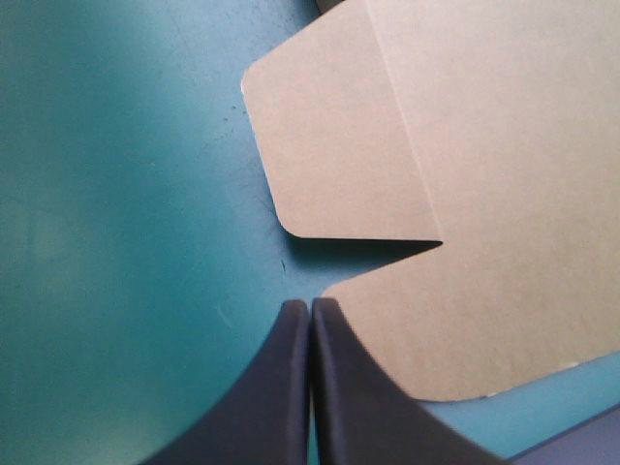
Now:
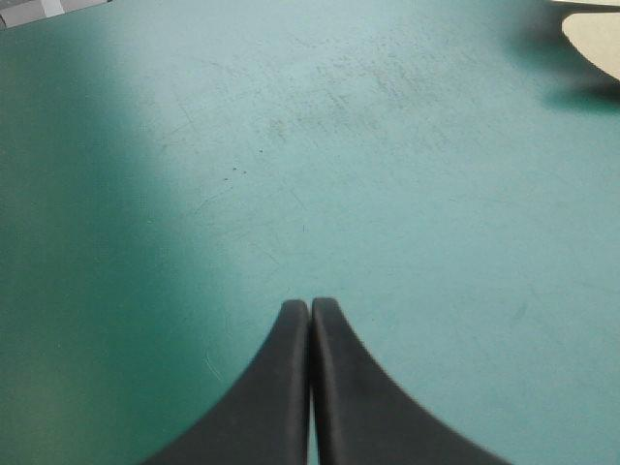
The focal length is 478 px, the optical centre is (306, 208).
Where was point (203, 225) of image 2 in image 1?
[207, 171]
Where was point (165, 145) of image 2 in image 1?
[160, 72]
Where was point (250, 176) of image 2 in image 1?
[249, 118]
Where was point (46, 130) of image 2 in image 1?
[32, 42]
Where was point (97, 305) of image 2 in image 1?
[116, 250]
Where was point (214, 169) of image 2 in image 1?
[213, 105]
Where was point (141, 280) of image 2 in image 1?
[153, 227]
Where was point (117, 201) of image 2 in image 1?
[120, 138]
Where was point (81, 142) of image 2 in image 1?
[73, 61]
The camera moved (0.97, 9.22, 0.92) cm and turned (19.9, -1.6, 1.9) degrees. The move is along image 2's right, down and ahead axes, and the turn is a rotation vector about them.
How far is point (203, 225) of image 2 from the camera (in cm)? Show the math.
Match in image 1: (207, 171)
Lens distortion: small
Corrected for the turn = (207, 171) rotated by (-19.9, 1.6, -1.9) degrees = (219, 343)
Parallax in y = 343 - 225 = 118 px
Pixels from centre = 343 - 208 = 135 px
Depth = (focal length * move down - pixels from centre * move ahead) / parallax = (478 * 9.22 - 135 * 0.92) / 118 = (4407.16 - 124.2) / 118 = 4282.96 / 118 = 36.3 cm
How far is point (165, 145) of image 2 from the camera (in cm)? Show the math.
Match in image 1: (160, 72)
Lens distortion: small
Corrected for the turn = (160, 72) rotated by (-19.9, 1.6, -1.9) degrees = (178, 246)
Parallax in y = 246 - 145 = 101 px
Pixels from centre = 246 - 208 = 38 px
Depth = (focal length * move down - pixels from centre * move ahead) / parallax = (478 * 9.22 - 38 * 0.92) / 101 = (4407.16 - 34.96) / 101 = 4372.2 / 101 = 43.3 cm
